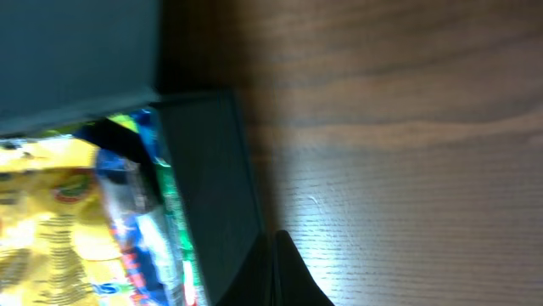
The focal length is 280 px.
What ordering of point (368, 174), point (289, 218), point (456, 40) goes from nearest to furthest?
point (456, 40)
point (368, 174)
point (289, 218)

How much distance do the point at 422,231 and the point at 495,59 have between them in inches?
4.15

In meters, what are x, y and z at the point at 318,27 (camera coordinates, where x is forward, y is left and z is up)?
(0.158, -0.029, 0.072)

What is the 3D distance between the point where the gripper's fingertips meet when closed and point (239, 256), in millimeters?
76

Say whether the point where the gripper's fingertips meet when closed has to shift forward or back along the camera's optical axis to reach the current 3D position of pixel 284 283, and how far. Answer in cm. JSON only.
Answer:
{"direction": "back", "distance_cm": 3.2}

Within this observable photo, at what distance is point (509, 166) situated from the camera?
5.95 inches

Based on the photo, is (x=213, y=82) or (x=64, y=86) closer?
(x=64, y=86)

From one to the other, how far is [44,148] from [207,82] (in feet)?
0.38

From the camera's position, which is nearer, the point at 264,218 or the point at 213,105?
the point at 213,105

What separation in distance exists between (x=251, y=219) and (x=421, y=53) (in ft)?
0.46

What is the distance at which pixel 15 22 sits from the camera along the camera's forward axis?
0.466 ft

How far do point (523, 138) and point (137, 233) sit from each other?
214 millimetres

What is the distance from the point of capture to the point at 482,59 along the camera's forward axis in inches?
5.57

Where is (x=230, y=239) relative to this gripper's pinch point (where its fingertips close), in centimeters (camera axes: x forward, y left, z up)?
(6.0, 2.1, -1.4)

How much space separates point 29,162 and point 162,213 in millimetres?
114

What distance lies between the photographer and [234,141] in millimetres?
175

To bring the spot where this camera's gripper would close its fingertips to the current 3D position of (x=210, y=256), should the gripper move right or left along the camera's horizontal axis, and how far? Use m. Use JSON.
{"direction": "left", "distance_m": 0.028}

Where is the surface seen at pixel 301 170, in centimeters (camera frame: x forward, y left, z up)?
(18.4, -2.2, -1.2)

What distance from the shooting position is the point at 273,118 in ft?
0.59

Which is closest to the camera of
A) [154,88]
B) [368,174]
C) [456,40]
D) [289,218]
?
[154,88]

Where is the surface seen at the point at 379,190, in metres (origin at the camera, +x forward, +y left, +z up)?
(0.174, -0.070, -0.025)

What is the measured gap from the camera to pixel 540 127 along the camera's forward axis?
0.469 feet

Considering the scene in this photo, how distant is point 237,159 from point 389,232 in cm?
11.0

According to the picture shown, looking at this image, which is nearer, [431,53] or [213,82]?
[431,53]

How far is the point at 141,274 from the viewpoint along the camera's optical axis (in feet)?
0.50

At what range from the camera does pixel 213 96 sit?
0.516 ft

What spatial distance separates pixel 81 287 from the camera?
18.1 cm
